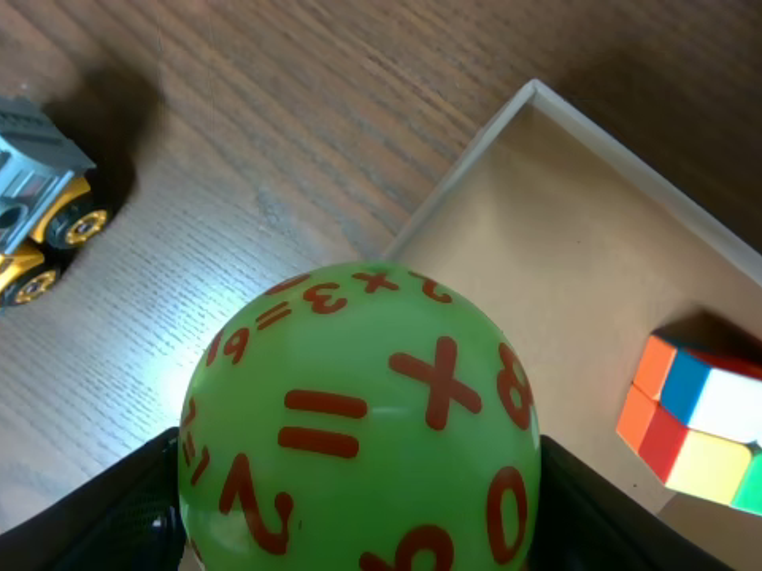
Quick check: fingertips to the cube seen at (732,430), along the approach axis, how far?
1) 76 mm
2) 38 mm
1) 76 mm
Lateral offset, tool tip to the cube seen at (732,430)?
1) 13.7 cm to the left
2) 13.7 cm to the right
2) 13.7 cm to the right
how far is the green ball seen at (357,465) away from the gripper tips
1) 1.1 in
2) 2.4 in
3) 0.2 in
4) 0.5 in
1) 1.1 in
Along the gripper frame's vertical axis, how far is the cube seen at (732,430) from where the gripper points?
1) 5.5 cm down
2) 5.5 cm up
1) 5.5 cm down
